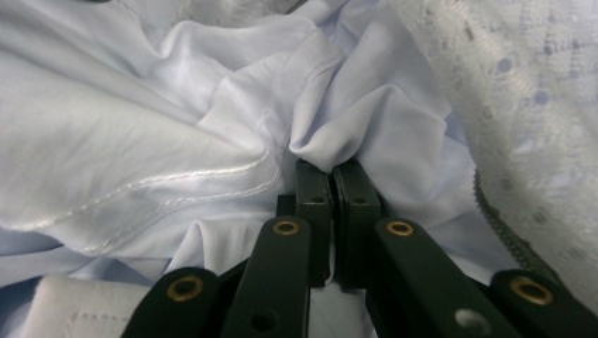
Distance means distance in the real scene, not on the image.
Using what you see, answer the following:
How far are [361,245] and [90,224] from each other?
9.6cm

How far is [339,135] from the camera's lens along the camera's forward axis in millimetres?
104

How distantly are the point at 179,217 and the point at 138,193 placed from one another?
18 millimetres

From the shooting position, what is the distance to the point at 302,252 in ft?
0.22

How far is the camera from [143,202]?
0.12m

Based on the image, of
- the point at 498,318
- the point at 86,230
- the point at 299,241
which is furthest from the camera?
the point at 86,230

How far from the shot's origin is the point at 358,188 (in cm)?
9.4

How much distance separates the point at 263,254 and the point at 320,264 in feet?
0.09

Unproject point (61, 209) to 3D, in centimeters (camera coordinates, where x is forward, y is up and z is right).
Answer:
(10.5, -1.4, -8.2)

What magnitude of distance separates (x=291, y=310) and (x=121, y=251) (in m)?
0.09

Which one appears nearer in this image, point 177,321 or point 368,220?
point 177,321

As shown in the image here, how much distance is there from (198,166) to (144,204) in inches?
1.01

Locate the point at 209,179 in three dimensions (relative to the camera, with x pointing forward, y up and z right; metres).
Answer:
(0.120, -0.004, -0.035)

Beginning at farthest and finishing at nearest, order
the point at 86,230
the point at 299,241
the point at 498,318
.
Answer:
the point at 86,230 → the point at 299,241 → the point at 498,318

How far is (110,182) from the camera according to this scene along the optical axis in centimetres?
11.2

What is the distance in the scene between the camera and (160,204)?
0.12 meters

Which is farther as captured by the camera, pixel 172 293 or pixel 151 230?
pixel 151 230

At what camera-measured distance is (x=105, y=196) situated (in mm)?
111

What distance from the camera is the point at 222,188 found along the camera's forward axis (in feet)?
0.40

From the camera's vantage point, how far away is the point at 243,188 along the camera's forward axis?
0.12 metres

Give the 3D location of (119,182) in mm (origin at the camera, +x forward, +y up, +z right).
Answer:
(113, -5, -66)

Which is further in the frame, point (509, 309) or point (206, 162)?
point (206, 162)

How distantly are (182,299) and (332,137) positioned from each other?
6.9 cm
